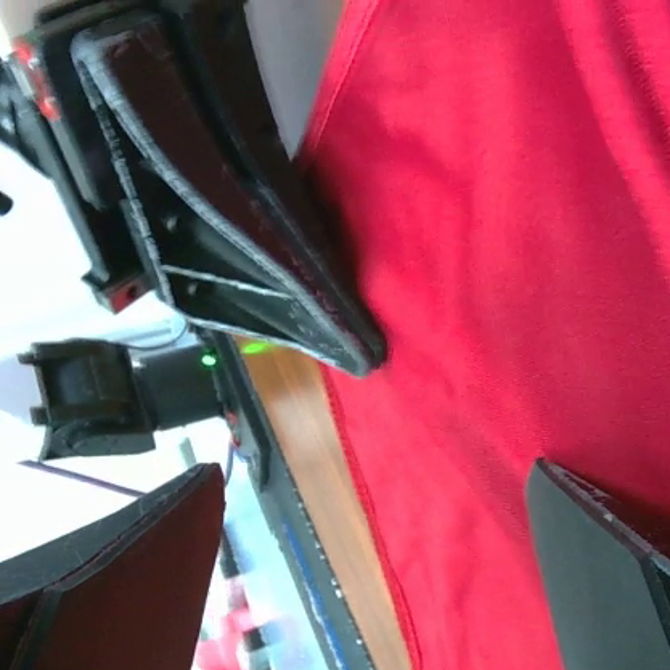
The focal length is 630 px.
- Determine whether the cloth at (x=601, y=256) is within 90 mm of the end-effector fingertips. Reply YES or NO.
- YES.
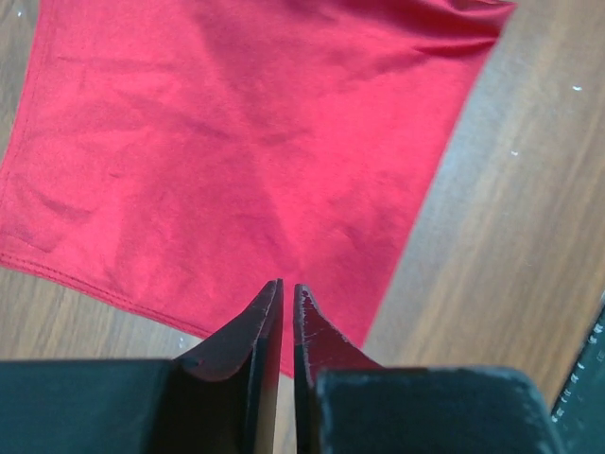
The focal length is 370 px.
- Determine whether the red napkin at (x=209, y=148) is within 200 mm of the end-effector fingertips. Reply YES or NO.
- YES.
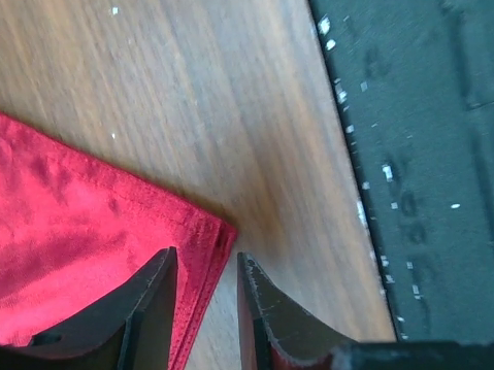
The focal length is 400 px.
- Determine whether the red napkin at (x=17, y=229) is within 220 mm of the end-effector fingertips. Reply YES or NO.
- YES.
